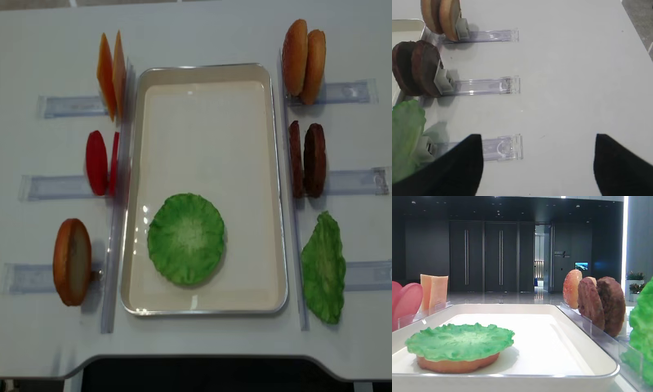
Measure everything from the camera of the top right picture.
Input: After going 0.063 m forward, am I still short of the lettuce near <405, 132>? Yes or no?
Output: Yes
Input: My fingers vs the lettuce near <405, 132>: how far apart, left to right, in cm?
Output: Left: 15.9 cm
